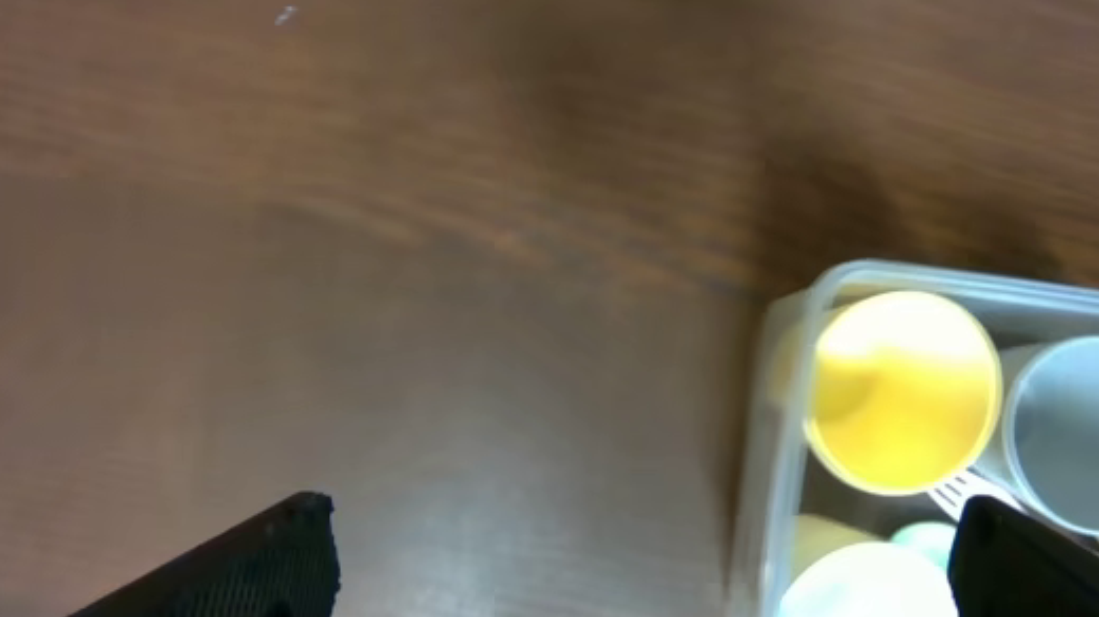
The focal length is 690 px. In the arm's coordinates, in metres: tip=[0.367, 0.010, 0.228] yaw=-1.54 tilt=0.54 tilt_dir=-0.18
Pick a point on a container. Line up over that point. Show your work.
Container: pixel (1032, 311)
Where the gripper would land: (571, 390)
Error right in the picture ~ 0.178 m
Error up in the picture ~ 0.039 m
Picture right, in the arm's axes = (cos(yaw), sin(yaw)) = (cos(-1.54), sin(-1.54)) = (0.031, -1.000)
Picture up, in the arm's axes = (-sin(yaw), cos(yaw)) = (1.000, 0.031)
Move = error right * picture right + error up * picture up = 0.178 * (0.031, -1.000) + 0.039 * (1.000, 0.031) = (0.045, -0.177) m
Target = tip + move = (0.367, 0.010) + (0.045, -0.177) = (0.412, -0.167) m
Distance to move = sqrt(0.045**2 + (-0.177)**2) = 0.183 m
Already lined up (within 0.02 m)? 0.183 >= 0.02, so no
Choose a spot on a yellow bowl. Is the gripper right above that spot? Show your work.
Yellow bowl: pixel (905, 413)
Where the gripper would land: (571, 390)
Error right in the picture ~ 0.142 m
Error up in the picture ~ -0.005 m
Picture right, in the arm's axes = (cos(yaw), sin(yaw)) = (cos(-1.54), sin(-1.54)) = (0.031, -1.000)
Picture up, in the arm's axes = (-sin(yaw), cos(yaw)) = (1.000, 0.031)
Move = error right * picture right + error up * picture up = 0.142 * (0.031, -1.000) + (-0.005) * (1.000, 0.031) = (-0.001, -0.142) m
Target = tip + move = (0.367, 0.010) + (-0.001, -0.142) = (0.366, -0.132) m
Distance to move = sqrt((-0.001)**2 + (-0.142)**2) = 0.142 m
Lined up (within 0.02 m)? 0.142 >= 0.02, so no
